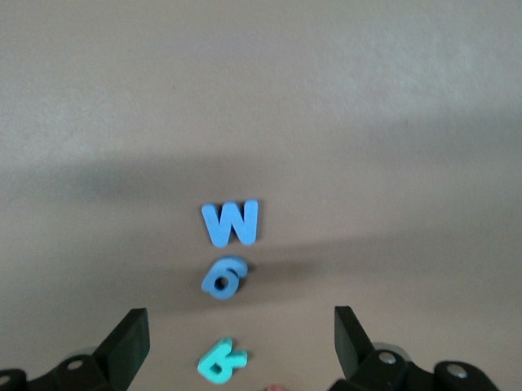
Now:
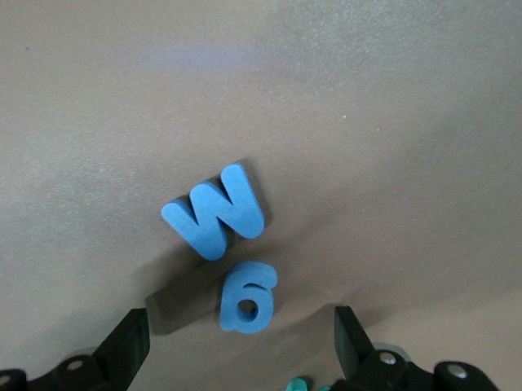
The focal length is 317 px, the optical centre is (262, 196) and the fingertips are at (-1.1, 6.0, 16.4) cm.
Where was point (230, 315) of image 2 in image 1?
[210, 282]
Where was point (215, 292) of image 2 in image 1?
[208, 266]
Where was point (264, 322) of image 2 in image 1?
[228, 294]
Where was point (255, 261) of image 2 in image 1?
[240, 257]
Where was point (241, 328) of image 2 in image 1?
[213, 292]
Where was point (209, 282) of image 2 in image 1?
[207, 258]
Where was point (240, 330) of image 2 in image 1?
[211, 293]
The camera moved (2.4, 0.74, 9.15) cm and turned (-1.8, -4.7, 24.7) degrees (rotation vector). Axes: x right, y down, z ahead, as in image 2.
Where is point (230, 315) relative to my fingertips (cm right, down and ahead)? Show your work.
In image 1: (210, 282)
Lens distortion: small
Corrected for the turn = (210, 282) rotated by (1.8, 4.7, -24.7) degrees = (274, 279)
Shift in x = 274 - 230 = 44 px
Pixels from centre = 274 - 262 = 12 px
Depth = (focal length * move right - pixels from centre * move ahead) / shift = (317 * 2.4 - 12 * 9.15) / 44 = (760.8 - 109.8) / 44 = 651 / 44 = 14.8 cm
Right of the camera = (x - centre x) * depth / focal length = (230 - 262) * 14.8 / 317 = -1.5 cm
Down from the camera = (y - centre y) * depth / focal length = (315 - 196) * 14.8 / 317 = 5.6 cm
From the fingertips = (right, down, depth) - fingertips = (-1.5, 5.6, 14.8) - (-1.1, 6.0, 16.4) = (-0.4, -0.4, -1.6) cm
Between the fingers? yes
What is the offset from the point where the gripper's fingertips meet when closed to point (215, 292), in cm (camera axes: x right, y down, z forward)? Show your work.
In image 1: (208, 266)
Lens distortion: small
Corrected for the turn = (208, 266) rotated by (1.8, 4.7, -24.7) degrees = (265, 266)
Shift in x = 265 - 215 = 50 px
Pixels from centre = 265 - 262 = 3 px
Depth = (focal length * move right - pixels from centre * move ahead) / shift = (317 * 2.4 - 3 * 9.15) / 50 = (760.8 - 27.45) / 50 = 733.35 / 50 = 14.7 cm
Right of the camera = (x - centre x) * depth / focal length = (215 - 262) * 14.7 / 317 = -2.2 cm
Down from the camera = (y - centre y) * depth / focal length = (292 - 196) * 14.7 / 317 = 4.5 cm
From the fingertips = (right, down, depth) - fingertips = (-2.2, 4.5, 14.7) - (-1.1, 6.0, 16.4) = (-1.1, -1.5, -1.7) cm
Between the fingers? maybe
